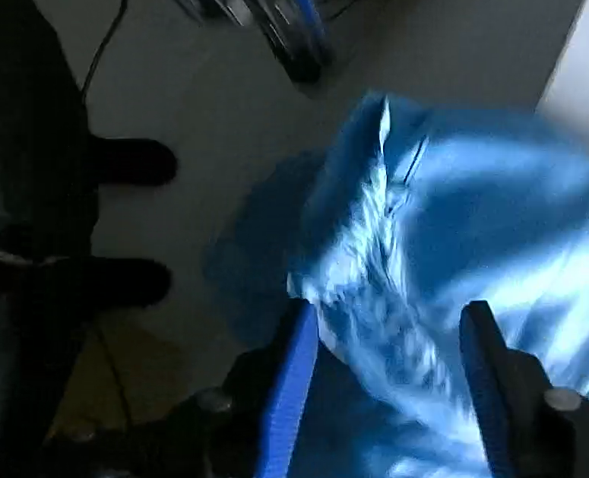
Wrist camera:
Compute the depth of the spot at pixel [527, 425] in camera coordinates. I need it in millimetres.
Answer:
73 mm
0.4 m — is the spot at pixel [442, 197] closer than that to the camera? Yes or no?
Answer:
Yes
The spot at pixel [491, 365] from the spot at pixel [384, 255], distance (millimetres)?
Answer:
67 mm
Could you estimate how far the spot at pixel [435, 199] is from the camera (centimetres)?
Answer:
15.6 cm
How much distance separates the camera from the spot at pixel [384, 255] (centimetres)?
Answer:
15.4 cm
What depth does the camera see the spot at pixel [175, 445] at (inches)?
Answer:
3.0 in
